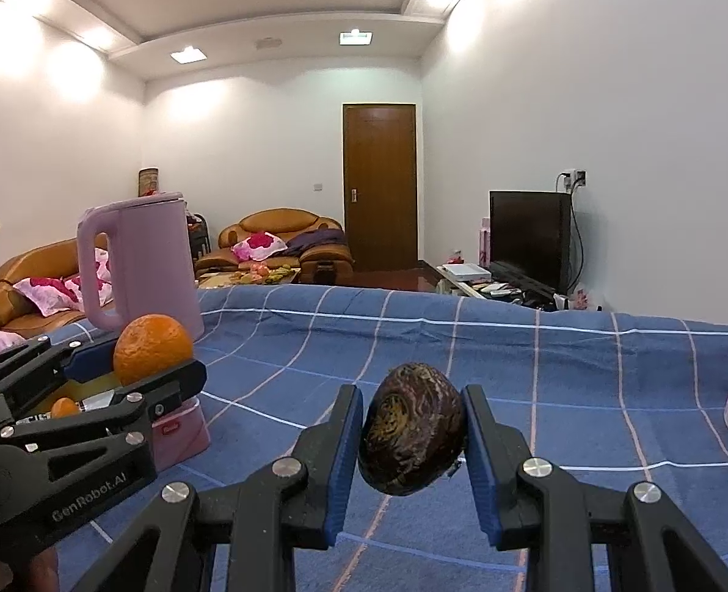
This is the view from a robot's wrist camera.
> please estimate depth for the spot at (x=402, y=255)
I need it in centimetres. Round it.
462 cm.
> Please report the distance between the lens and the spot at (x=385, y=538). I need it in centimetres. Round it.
19 cm.
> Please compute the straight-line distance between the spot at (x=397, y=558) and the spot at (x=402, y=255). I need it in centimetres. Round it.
452 cm.
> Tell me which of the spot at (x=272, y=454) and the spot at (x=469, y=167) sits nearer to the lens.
The spot at (x=272, y=454).
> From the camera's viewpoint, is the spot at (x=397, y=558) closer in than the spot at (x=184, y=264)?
Yes.
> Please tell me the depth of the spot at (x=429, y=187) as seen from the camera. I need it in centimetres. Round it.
416 cm.
